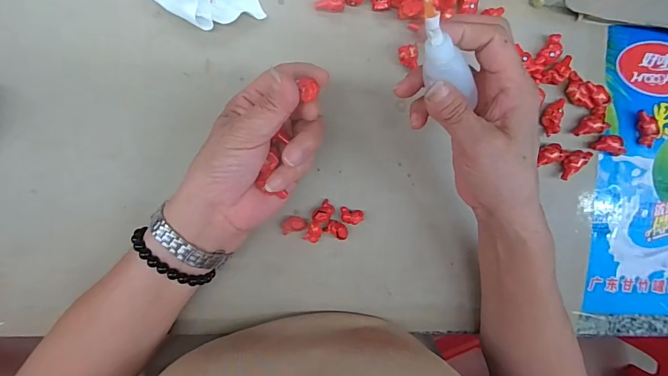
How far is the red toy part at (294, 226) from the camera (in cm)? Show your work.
Edges: (281, 227), (307, 220)
Actual span ≈ 2.4 cm
Span in pixels = √((307 − 281)² + (227 − 220)²) = 27 px
Focal length ≈ 370 px
Depth = focal length × actual span / span in pixels = 370 × 2.4 / 27 = 32.9 cm
